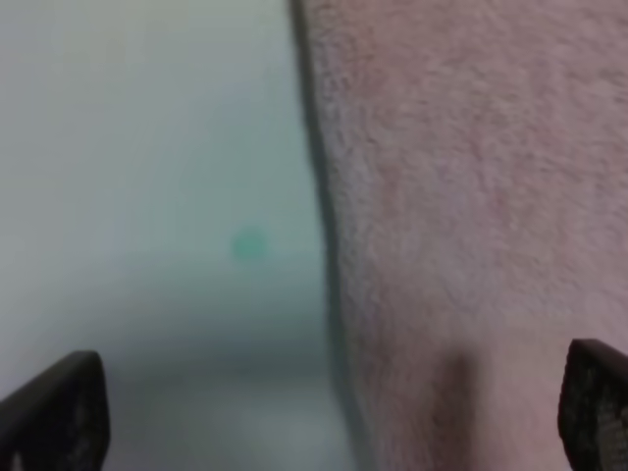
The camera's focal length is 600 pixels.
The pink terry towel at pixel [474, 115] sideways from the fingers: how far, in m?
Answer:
0.035 m to the right
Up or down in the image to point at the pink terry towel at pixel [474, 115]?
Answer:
Up
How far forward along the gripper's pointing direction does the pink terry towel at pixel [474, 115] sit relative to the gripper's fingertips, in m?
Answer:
Roughly 0.037 m
